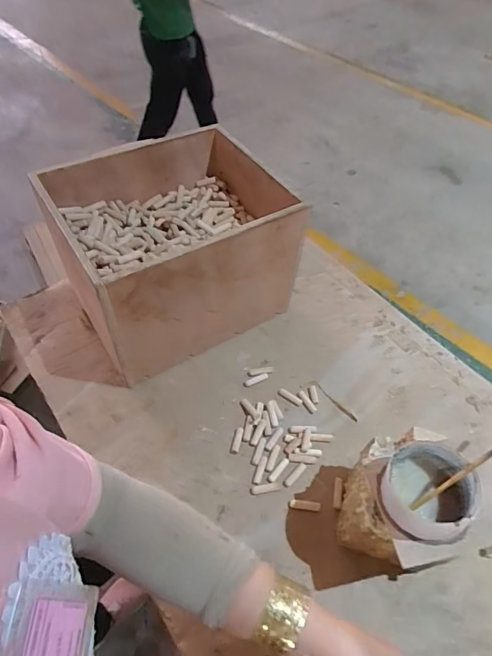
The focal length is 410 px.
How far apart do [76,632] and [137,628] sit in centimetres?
113.1

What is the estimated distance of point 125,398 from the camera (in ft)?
2.171

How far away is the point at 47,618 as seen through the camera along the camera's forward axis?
0.816ft

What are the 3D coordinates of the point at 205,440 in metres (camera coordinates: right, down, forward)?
(-0.062, 0.169, 0.625)

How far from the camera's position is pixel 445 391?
0.695 m

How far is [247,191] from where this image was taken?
760 millimetres

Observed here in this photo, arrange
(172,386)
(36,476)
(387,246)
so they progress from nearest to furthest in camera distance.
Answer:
(36,476) < (172,386) < (387,246)

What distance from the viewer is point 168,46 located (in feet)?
6.901

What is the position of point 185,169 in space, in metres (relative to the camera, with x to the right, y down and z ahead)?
(-0.111, -0.291, 0.758)

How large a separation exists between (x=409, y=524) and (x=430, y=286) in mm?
1877

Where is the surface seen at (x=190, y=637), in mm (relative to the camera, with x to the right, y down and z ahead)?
(-63, 355, 475)

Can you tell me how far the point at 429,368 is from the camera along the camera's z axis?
72.2cm

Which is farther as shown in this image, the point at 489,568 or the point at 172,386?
the point at 172,386

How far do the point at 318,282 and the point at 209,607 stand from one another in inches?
24.32

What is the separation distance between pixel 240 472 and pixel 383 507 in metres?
0.220

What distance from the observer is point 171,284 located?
0.549 metres

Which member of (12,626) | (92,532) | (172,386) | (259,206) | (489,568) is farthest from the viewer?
(259,206)

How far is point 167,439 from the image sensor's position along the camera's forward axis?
2.038 feet

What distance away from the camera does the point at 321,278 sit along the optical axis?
2.772 feet

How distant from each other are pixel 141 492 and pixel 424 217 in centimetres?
224.9

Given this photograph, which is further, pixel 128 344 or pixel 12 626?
pixel 128 344

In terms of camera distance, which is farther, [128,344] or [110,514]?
[128,344]

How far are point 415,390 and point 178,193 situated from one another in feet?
1.809
